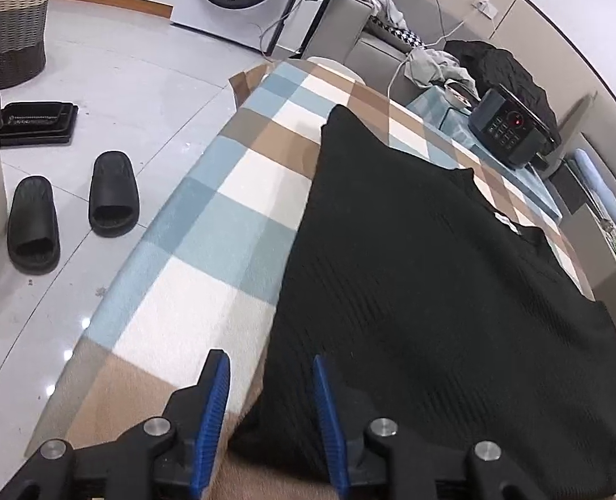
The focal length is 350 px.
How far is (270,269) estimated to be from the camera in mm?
238

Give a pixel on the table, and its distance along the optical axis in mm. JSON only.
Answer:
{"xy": [192, 278], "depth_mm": 207}

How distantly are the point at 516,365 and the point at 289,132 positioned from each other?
12.84 inches

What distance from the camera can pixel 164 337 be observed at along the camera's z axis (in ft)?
0.57

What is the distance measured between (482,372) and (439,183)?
22.4 cm

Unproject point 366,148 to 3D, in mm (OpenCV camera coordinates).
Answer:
(62, -107, 356)

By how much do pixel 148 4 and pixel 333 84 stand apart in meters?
2.08

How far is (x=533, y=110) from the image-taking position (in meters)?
1.67

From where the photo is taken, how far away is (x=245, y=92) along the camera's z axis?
1.948 ft

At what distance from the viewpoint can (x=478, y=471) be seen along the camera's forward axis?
0.06 m

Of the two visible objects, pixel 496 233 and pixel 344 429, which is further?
pixel 496 233

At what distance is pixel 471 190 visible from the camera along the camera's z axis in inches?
17.40

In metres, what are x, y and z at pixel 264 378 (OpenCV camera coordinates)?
(-0.022, 0.066, 0.171)

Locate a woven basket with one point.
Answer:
(4, 17)

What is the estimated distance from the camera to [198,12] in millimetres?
1675

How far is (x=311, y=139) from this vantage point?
0.38 metres

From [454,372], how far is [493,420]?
0.05 meters

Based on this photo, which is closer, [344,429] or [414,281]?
[344,429]

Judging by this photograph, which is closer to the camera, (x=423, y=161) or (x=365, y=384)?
(x=365, y=384)
